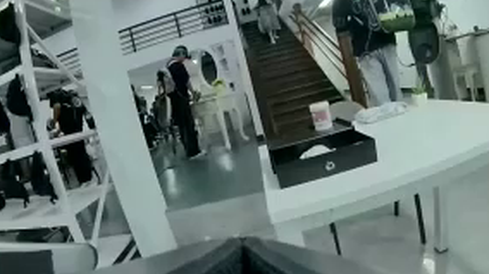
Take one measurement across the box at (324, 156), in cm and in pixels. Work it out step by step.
Physical span: about 24.5 cm
Edges: (272, 170), (374, 143)
Apparent span = sqrt((374 - 272)^2 + (170 - 143)^2) = 106 px
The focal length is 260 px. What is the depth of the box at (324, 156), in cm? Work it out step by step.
Depth = focal length * physical span / apparent span = 260 * 24.5 / 106 = 60.1 cm
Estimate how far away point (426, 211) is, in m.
1.366
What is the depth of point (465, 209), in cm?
127.6
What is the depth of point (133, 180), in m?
1.656
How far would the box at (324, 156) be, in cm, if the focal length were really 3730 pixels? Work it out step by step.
Depth = focal length * physical span / apparent span = 3730 * 24.5 / 106 = 862.1 cm
